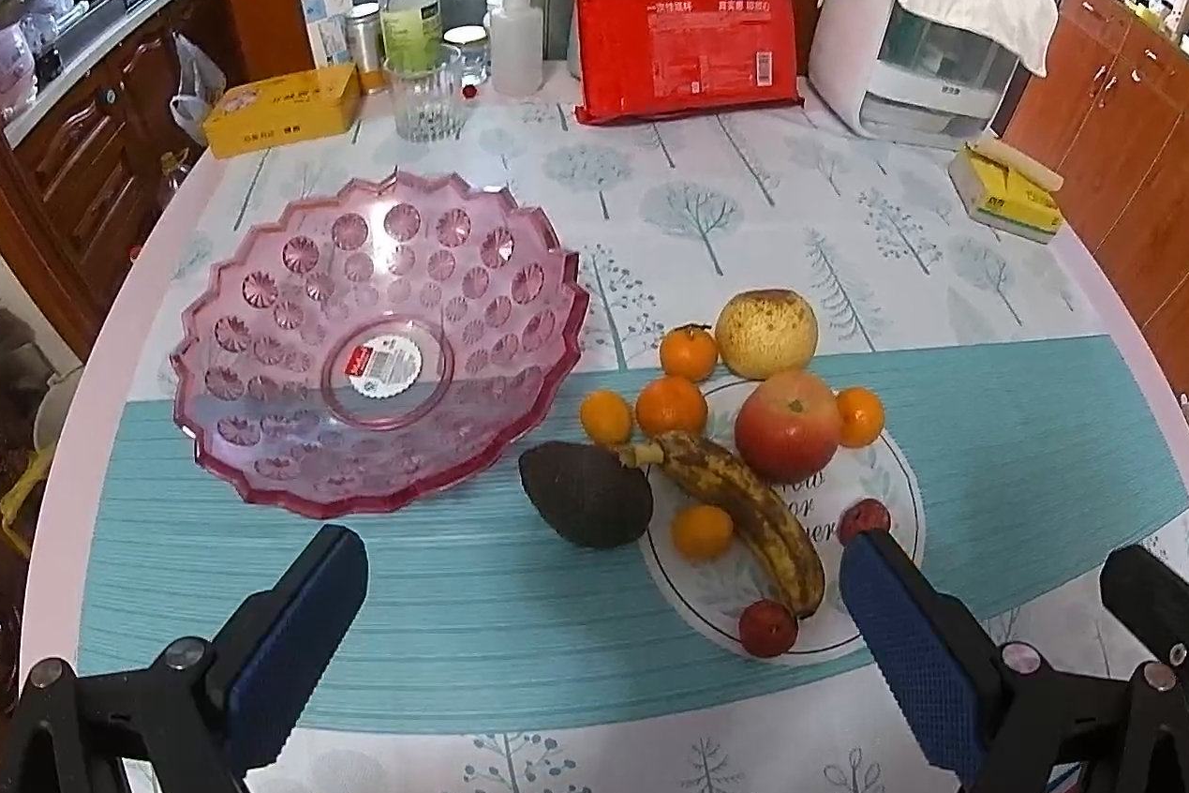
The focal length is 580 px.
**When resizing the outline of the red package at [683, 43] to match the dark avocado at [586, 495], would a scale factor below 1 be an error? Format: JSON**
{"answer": "no"}

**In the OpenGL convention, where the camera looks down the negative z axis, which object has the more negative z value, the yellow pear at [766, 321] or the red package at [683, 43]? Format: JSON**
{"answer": "the red package"}

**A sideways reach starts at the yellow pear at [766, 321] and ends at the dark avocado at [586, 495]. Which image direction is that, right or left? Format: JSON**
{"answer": "left"}

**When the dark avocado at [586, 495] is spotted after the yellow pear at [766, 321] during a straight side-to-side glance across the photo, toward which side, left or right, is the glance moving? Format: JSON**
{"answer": "left"}

